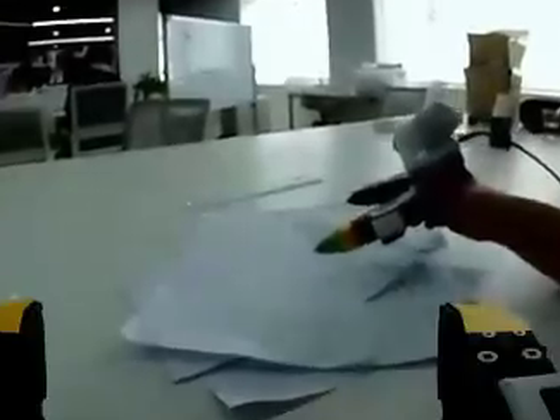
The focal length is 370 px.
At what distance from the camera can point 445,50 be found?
240.5 cm

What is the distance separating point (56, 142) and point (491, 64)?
2659 millimetres

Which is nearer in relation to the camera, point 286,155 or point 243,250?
point 243,250

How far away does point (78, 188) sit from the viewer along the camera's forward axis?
695mm

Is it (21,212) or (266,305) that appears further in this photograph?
(21,212)

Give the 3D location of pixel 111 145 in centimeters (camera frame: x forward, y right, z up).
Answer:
(236.1, -120.2, 43.3)

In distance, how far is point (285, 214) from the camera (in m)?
0.58

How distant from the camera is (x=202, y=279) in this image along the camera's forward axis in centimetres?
39.2

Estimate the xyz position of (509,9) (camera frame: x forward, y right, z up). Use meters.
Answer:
(1.852, 1.650, 1.250)

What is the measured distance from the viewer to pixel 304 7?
352.0 cm

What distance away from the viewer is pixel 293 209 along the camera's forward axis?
60.6 centimetres

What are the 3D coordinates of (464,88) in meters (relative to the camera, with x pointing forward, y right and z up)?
(2.291, 1.368, 0.804)

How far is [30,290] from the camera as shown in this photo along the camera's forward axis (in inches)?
13.08

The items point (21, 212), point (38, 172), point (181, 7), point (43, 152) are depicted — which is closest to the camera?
point (21, 212)

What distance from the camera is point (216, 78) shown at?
223.9 centimetres

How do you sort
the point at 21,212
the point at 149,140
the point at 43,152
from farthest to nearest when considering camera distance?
1. the point at 43,152
2. the point at 149,140
3. the point at 21,212

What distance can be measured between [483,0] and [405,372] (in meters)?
2.71

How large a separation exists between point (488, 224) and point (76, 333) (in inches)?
15.56

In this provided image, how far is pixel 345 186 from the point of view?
0.72 meters

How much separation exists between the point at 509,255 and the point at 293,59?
153.79 inches

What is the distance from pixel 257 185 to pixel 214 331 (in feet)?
1.50

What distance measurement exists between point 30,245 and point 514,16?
108.92 inches

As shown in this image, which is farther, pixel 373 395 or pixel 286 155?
pixel 286 155
